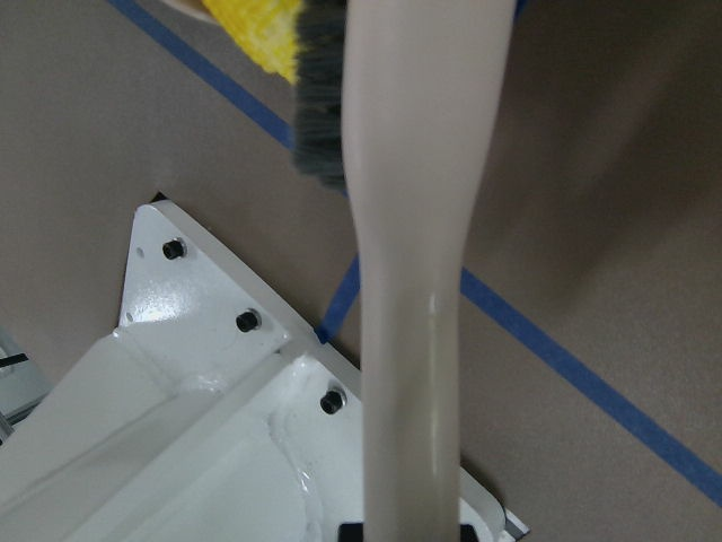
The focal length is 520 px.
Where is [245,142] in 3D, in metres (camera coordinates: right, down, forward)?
(-0.056, -0.061, 0.251)

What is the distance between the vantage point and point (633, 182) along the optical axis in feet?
0.531

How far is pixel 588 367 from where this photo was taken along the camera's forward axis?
0.192 metres

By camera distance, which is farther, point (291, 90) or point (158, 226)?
point (158, 226)

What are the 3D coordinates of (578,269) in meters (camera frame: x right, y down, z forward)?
(0.075, 0.000, 0.181)

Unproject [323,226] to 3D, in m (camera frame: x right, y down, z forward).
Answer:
(-0.018, -0.020, 0.241)

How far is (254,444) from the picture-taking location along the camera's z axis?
28.6cm

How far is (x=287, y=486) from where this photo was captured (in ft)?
0.962

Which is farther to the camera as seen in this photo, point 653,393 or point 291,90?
point 291,90

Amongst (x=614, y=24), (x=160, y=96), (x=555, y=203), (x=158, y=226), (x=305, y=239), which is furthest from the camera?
(x=158, y=226)

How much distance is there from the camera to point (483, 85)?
93mm

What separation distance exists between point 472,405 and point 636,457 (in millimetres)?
65

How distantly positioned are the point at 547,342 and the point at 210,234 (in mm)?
186

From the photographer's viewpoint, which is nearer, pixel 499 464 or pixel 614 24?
pixel 614 24

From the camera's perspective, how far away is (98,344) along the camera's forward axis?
35.4 cm

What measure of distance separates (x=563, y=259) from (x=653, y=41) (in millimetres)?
72

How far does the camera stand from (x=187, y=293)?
300mm

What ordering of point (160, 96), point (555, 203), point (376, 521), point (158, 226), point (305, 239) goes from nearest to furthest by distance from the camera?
point (376, 521)
point (555, 203)
point (305, 239)
point (160, 96)
point (158, 226)

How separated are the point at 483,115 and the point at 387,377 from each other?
5.1 centimetres

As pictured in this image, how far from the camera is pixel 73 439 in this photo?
0.303 meters

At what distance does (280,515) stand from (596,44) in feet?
0.887

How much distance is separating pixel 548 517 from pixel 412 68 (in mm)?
210

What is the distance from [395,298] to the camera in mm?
95
